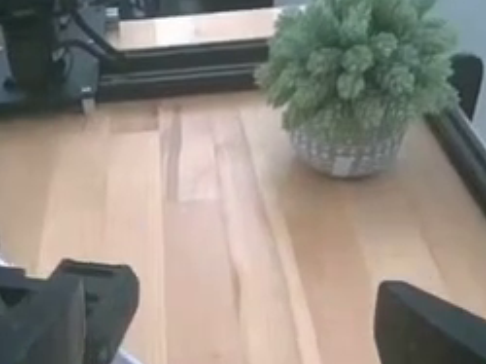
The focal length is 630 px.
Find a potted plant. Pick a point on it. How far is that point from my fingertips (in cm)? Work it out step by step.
Where the fingertips would meet: at (226, 324), depth ~ 10.9 cm
Potted plant: at (354, 72), depth ~ 43.9 cm
Forward = object depth - fingertip depth = 43.9 - 10.9 = 33.0 cm
Right of the fingertips ~ 12.2 cm
Down from the fingertips ~ -11.9 cm
Distance = sqrt(forward**2 + right**2 + down**2) = sqrt(33.0**2 + 12.2**2 + (-11.9)**2) = 37.1 cm
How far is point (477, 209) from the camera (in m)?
0.48
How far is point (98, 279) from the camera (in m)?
0.26
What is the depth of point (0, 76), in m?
0.66
